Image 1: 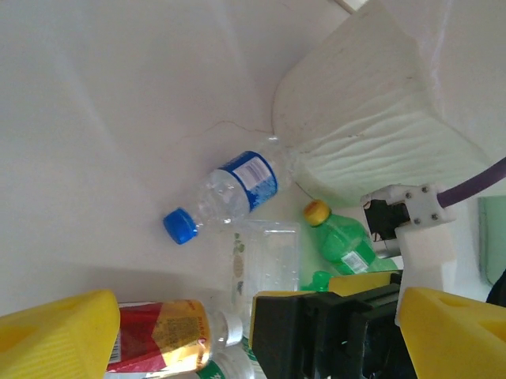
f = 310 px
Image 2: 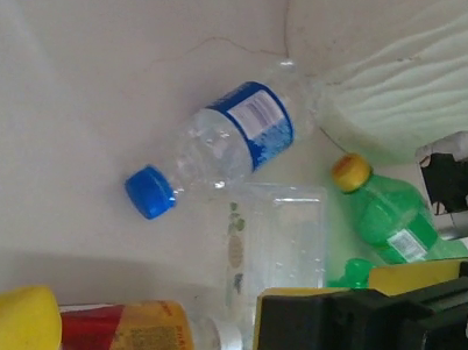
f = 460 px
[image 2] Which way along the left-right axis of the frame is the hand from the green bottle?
Left
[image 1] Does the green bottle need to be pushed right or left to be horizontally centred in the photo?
Left
